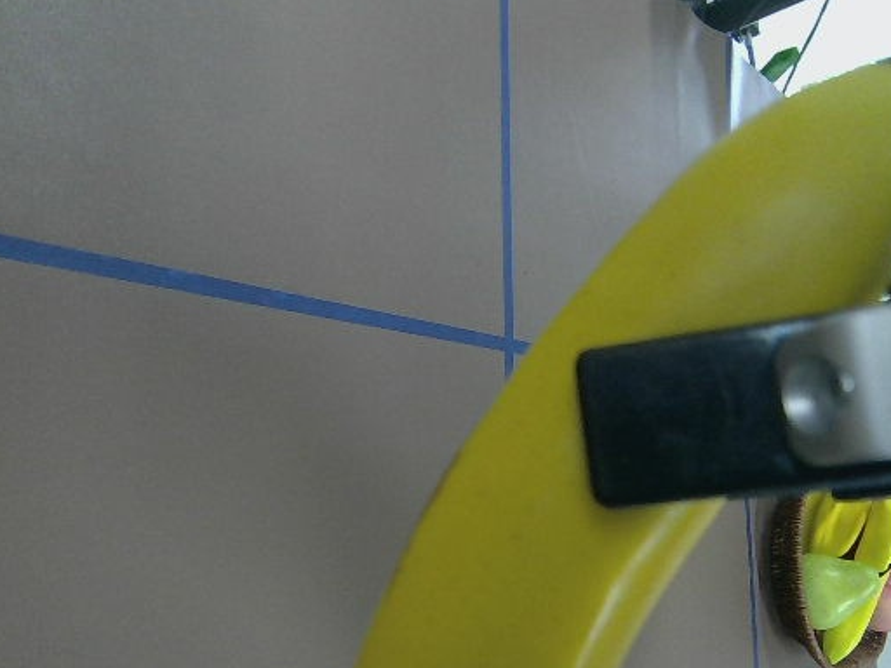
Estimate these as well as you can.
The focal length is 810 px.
Is pulling the green fruit at pixel (839, 585) to the left in the photo a way to move it away from the outermost banana at pixel (526, 588)? no
If the green fruit at pixel (839, 585) is dragged toward the outermost banana at pixel (526, 588), which side of the green fruit at pixel (839, 585) trails, left or right? right
In a depth image where larger numbers mean farther from the camera, which would have the larger value, the green fruit at pixel (839, 585) or the outermost banana at pixel (526, 588)? the green fruit
